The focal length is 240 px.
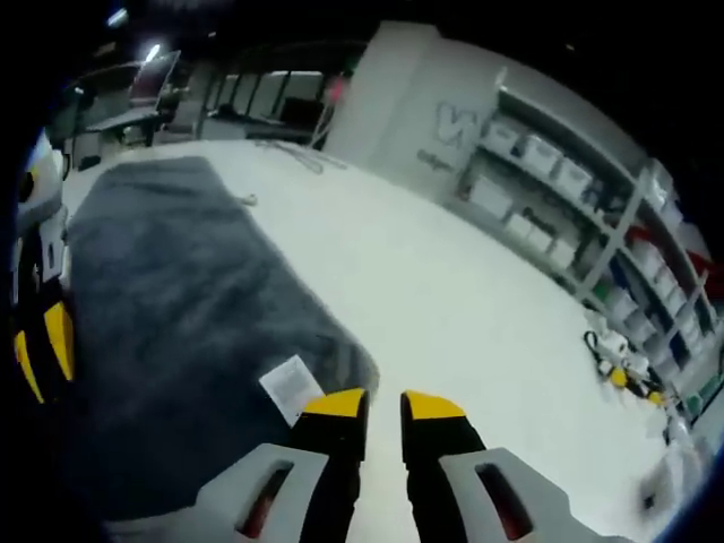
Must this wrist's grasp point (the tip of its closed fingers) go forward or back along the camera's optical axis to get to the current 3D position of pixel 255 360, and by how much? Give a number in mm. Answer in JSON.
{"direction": "forward", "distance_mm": 21}

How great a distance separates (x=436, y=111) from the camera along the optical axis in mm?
2103

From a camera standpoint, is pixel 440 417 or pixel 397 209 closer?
pixel 440 417

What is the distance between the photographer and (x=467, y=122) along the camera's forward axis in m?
2.021

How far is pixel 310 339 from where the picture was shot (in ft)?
0.602

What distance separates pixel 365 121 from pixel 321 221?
8.443ft

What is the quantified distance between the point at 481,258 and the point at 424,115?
2.417 meters

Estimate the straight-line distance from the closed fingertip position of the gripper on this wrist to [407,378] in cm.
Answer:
7.8

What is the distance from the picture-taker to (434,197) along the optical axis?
8.223 feet

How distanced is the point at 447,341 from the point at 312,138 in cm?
302.2

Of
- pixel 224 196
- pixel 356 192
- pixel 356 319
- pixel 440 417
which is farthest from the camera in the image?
pixel 356 192

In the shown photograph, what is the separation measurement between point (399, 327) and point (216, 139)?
9.641ft

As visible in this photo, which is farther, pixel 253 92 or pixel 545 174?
pixel 253 92

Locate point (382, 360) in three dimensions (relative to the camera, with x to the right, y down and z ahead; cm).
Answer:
(0.6, 6.9, 20.4)

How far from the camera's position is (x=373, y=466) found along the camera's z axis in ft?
0.407

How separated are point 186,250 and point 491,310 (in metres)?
0.435

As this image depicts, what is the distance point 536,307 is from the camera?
46.9cm

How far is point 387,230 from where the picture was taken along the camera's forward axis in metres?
0.464

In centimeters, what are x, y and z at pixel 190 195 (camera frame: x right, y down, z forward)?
(-30.9, -14.5, 29.2)

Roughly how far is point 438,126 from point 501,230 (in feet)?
4.463

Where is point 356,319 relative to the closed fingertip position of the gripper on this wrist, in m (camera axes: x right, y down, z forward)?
(-0.031, -0.019, 0.107)

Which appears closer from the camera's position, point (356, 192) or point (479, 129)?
point (356, 192)

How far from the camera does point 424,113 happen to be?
2159 millimetres

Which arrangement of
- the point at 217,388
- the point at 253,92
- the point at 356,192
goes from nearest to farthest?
1. the point at 217,388
2. the point at 356,192
3. the point at 253,92

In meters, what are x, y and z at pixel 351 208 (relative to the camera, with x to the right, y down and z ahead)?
(-0.054, -0.156, 0.493)

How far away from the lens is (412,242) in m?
0.462

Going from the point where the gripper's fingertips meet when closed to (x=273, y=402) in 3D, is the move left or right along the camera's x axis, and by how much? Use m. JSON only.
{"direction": "left", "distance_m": 0.078}
